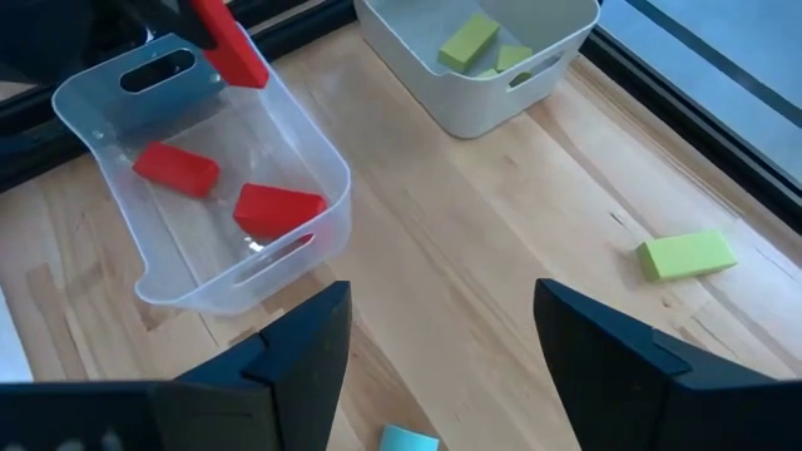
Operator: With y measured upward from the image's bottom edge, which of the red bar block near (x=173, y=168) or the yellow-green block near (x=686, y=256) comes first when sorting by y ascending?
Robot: the yellow-green block
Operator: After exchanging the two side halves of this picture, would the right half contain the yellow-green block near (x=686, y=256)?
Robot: no
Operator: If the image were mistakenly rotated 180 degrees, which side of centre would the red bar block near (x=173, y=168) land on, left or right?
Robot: right
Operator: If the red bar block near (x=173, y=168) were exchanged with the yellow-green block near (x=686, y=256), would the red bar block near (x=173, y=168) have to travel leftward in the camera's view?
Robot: no
